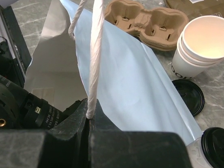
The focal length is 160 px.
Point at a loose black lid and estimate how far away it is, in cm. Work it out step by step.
Location: (189, 94)
Edges: (182, 79), (202, 110)
Apparent size = √((202 - 182)² + (110 - 79)²) = 37 px
Physical size ≈ 8.2 cm
Distance from the camera = focal length × physical size / apparent size = 160 × 8.2 / 37 = 35.5 cm
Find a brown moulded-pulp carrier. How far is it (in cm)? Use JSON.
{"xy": [143, 21], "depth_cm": 40.2}
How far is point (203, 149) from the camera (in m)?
0.316
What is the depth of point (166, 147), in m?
0.032
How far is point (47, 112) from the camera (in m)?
0.166
